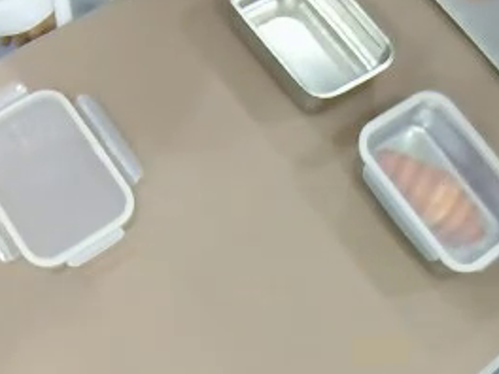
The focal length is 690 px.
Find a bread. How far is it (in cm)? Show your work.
Pixel: (431, 189)
Opposite edges: (401, 153), (473, 243)
Apparent span = sqrt((473 - 401)^2 + (243 - 153)^2) = 115 px
Actual span ≈ 12.9 cm
Depth = focal length * actual span / apparent span = 690 * 12.9 / 115 = 77.4 cm
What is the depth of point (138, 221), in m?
0.70
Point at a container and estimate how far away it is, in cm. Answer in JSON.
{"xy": [305, 23], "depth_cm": 80.4}
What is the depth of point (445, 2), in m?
0.85
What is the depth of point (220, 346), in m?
0.68
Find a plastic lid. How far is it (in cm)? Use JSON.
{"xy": [57, 193], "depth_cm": 69.3}
